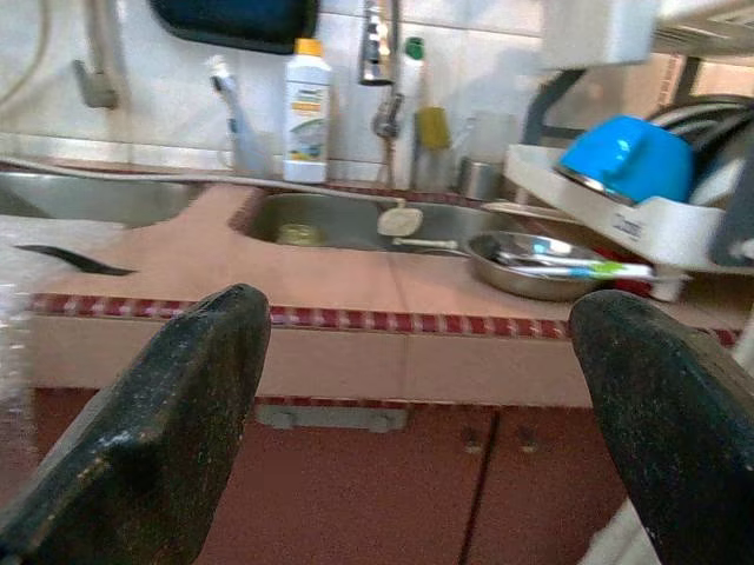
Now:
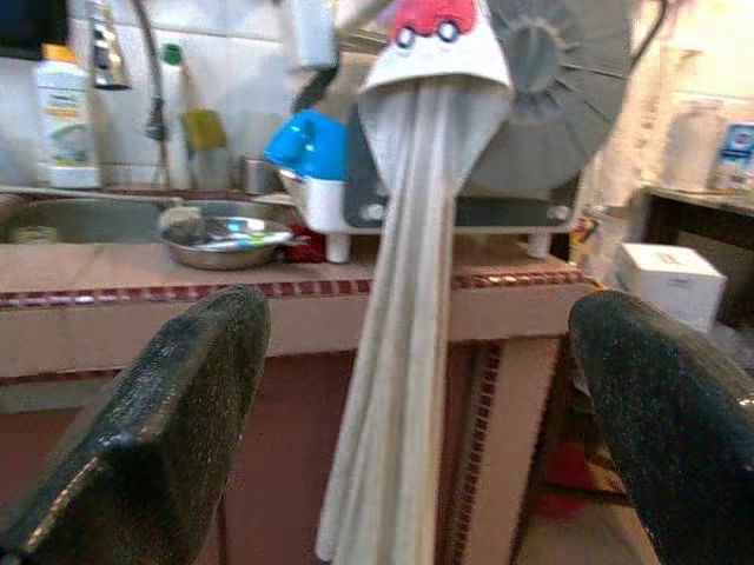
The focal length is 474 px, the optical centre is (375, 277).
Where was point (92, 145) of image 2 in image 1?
[325, 140]
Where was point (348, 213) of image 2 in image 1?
[714, 247]
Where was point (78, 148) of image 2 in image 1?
[313, 143]
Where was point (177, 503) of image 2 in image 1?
on the gripper
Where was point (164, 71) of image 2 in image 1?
[406, 65]
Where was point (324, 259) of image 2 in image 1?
[648, 295]
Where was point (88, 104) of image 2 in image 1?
[329, 98]
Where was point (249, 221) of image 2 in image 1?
[552, 242]
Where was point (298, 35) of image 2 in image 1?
[611, 30]
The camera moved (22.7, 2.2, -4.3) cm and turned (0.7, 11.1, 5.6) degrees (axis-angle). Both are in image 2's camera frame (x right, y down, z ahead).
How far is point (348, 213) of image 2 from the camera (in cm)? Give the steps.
Same point in image 1: (714, 247)
Lens distortion: small
Corrected for the turn = (714, 247) rotated by (-0.7, -11.1, -5.6) degrees = (587, 230)
Shift in x = 587 - 348 = 239 px
Pixels from centre = 587 - 375 = 212 px
Depth = (focal length * move right - pixels from centre * move ahead) / shift = (474 * 22.7 - 212 * (-4.3)) / 239 = (10759.8 - (-911.6)) / 239 = 11671.4 / 239 = 48.8 cm
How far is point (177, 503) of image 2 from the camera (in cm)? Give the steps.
Same point in image 1: it moves with the camera, so can't triangulate
Depth ~ 6.2 cm
